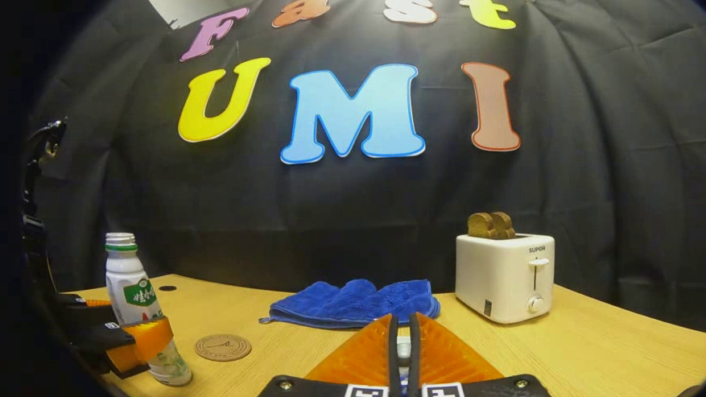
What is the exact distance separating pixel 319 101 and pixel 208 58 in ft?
1.462

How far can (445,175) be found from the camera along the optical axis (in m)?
0.446

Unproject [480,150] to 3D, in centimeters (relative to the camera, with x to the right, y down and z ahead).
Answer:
(24.8, -11.2, 45.5)

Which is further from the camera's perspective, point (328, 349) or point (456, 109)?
point (456, 109)

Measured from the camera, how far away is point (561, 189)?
1.348ft

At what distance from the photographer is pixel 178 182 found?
1.679ft

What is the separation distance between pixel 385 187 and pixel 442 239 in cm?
14.8

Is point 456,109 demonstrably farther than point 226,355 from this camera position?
Yes

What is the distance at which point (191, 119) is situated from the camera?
51.6cm

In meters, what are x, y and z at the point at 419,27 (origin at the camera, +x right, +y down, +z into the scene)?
(0.150, -0.514, 0.519)

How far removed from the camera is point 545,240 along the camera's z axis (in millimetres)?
240

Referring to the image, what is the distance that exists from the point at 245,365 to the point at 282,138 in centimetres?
43.1

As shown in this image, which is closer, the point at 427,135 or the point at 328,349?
the point at 328,349

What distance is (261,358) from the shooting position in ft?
0.685

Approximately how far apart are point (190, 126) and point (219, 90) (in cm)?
12.0

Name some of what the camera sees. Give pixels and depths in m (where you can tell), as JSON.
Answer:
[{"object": "teapot lid", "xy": [404, 349]}, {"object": "coaster", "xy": [224, 347], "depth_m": 0.220}]

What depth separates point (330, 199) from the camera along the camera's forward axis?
45.3 centimetres

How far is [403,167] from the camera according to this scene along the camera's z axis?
0.450 metres
